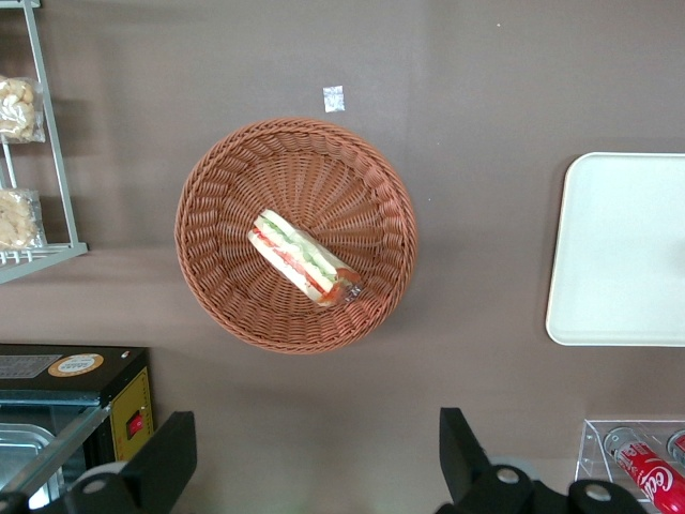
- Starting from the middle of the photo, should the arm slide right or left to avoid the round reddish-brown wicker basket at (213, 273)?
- right
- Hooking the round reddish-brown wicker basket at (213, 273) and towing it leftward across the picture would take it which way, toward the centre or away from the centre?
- away from the centre
